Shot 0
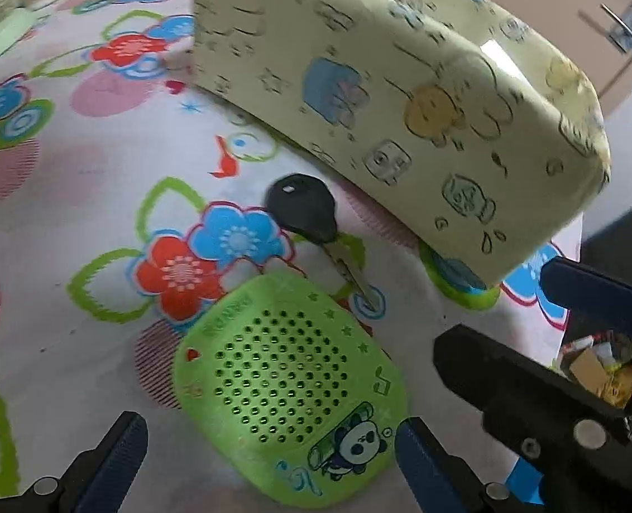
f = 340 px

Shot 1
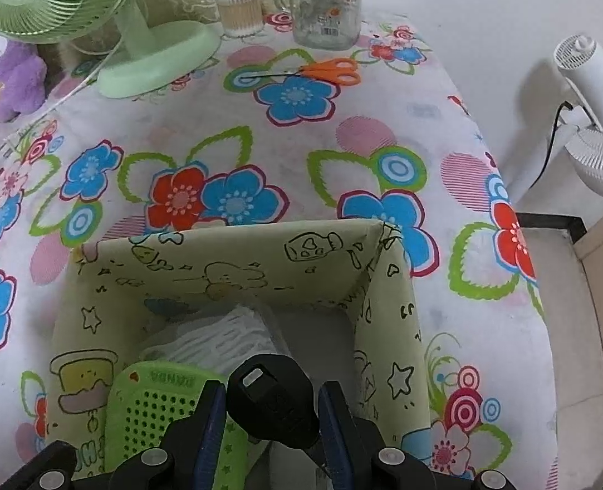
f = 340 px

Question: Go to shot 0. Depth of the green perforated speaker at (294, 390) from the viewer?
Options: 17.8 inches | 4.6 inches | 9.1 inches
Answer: 4.6 inches

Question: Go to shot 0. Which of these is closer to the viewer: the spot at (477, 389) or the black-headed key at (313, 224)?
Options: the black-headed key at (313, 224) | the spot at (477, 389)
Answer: the spot at (477, 389)

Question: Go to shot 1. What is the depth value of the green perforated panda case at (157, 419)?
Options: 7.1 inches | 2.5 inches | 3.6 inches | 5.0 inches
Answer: 5.0 inches

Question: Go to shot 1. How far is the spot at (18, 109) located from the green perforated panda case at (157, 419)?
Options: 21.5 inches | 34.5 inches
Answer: 21.5 inches

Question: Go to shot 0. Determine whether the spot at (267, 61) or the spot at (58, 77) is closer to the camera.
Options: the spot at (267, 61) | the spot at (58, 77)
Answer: the spot at (267, 61)

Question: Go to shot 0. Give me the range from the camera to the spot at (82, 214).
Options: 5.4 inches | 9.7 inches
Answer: 5.4 inches

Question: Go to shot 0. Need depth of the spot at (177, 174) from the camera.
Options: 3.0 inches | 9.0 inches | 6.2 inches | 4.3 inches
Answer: 6.2 inches

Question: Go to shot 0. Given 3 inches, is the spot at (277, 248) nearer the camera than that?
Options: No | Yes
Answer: No

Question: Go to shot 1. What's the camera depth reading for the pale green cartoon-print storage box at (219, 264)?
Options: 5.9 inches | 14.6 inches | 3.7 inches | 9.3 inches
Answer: 5.9 inches

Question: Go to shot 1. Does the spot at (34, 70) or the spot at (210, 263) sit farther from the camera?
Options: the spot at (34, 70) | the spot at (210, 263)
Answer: the spot at (34, 70)

